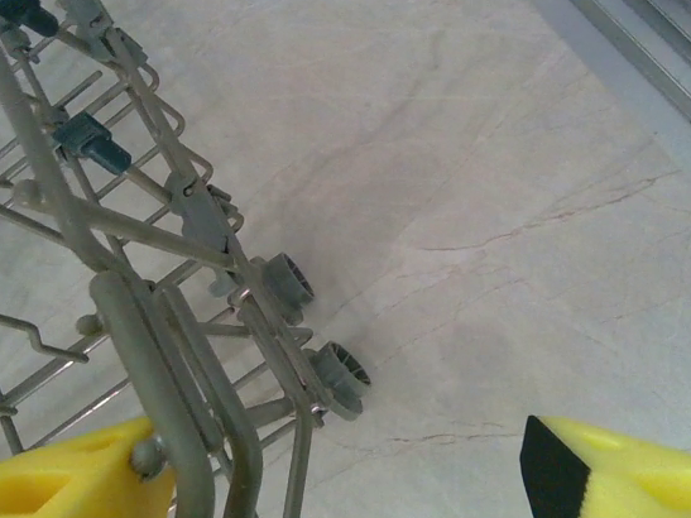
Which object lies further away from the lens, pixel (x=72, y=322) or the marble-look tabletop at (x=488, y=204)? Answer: pixel (x=72, y=322)
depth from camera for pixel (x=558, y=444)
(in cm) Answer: approx. 7.9 centimetres
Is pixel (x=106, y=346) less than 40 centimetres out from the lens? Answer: yes
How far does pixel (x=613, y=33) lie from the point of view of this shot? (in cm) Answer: approx. 24.1 centimetres
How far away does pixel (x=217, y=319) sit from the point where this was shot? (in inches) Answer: approx. 9.6 inches
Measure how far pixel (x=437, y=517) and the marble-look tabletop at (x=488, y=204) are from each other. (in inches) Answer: approx. 5.4 inches
